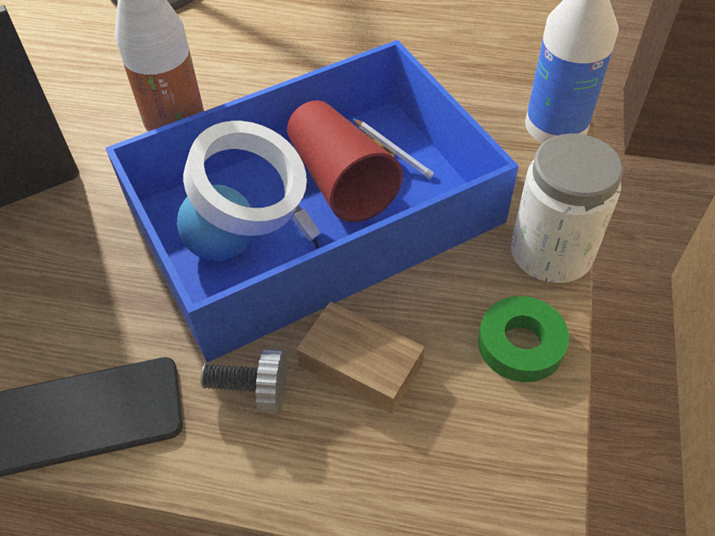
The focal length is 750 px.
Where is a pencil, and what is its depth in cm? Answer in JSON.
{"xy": [395, 149], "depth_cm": 72.0}
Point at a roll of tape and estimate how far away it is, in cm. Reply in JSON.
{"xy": [229, 210], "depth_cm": 60.2}
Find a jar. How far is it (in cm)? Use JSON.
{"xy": [566, 207], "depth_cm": 57.7}
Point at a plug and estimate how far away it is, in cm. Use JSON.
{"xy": [305, 224], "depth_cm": 66.9}
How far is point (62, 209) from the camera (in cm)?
71.8
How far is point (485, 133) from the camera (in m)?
0.66
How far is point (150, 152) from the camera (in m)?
0.68
